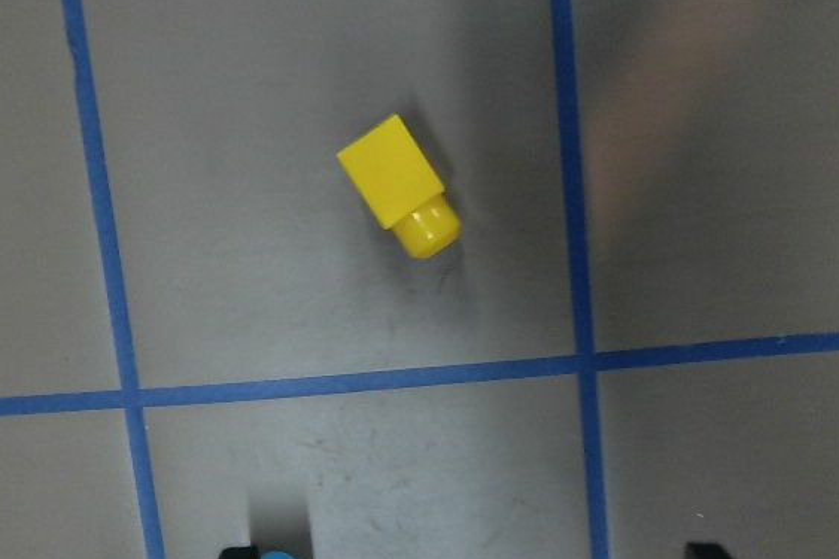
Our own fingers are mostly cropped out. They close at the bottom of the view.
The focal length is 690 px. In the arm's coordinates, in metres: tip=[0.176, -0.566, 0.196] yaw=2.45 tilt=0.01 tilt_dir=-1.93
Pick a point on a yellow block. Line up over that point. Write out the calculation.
Yellow block: at (385, 164)
Going straight down, the gripper lands at: (449, 376)
Error right in the image ≈ -0.026 m
Error up in the image ≈ 0.104 m
Image right, in the arm's axes = (cos(yaw), sin(yaw)) = (cos(2.45), sin(2.45)) = (-0.770, 0.638)
Image up, in the arm's axes = (-sin(yaw), cos(yaw)) = (-0.638, -0.770)
Move = error right × image right + error up × image up = -0.026 × (-0.770, 0.638) + 0.104 × (-0.638, -0.770) = (-0.046, -0.097) m
New position = tip + move = (0.176, -0.566) + (-0.046, -0.097) = (0.130, -0.663) m
Distance to move = √((-0.046)² + (-0.097)²) = 0.107 m
Lined up before moving (within 0.02 m)? 0.107 ≥ 0.02, so no
